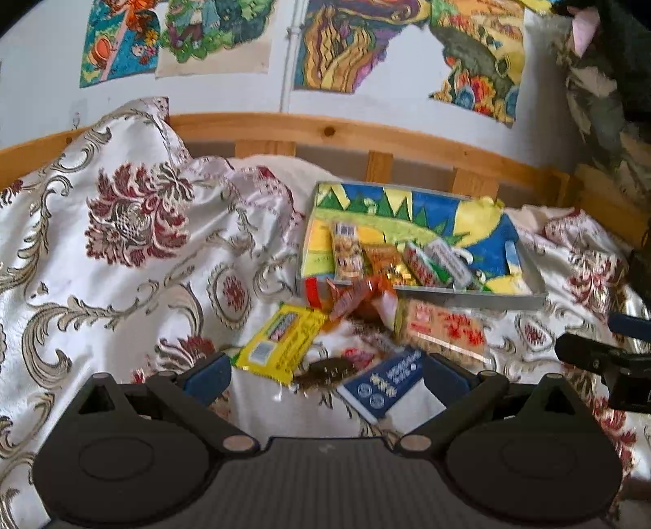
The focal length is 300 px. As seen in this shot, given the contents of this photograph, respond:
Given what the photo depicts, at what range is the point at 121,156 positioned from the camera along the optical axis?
30.8 cm

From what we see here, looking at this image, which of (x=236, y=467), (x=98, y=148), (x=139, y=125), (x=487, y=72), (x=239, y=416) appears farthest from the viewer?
(x=487, y=72)

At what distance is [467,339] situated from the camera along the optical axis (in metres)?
0.277

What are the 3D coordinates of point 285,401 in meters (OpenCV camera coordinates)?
(-0.033, 0.093, 0.222)

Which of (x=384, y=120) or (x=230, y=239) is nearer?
(x=230, y=239)

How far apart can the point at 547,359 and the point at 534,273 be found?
0.529 feet

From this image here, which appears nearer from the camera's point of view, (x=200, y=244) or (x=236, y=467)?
(x=236, y=467)

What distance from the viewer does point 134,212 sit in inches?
12.40

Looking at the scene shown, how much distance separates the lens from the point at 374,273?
37.1 cm

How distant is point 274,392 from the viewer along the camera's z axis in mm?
227

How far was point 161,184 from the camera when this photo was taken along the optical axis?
1.072 feet

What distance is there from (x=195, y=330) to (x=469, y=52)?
718 mm

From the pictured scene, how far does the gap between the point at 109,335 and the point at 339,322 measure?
231mm

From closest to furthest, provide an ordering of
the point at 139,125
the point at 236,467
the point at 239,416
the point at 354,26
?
the point at 236,467
the point at 239,416
the point at 139,125
the point at 354,26

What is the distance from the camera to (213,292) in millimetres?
265

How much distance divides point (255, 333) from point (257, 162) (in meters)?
0.333

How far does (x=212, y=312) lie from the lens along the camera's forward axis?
0.251 metres

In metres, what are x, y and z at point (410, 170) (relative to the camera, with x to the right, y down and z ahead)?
(0.165, -0.224, 0.557)

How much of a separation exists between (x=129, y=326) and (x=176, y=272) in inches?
2.98

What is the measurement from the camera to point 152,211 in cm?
32.5

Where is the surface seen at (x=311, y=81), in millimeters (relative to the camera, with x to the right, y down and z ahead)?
(-33, -396, 497)

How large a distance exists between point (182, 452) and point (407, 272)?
36.7 cm

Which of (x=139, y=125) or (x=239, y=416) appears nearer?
(x=239, y=416)
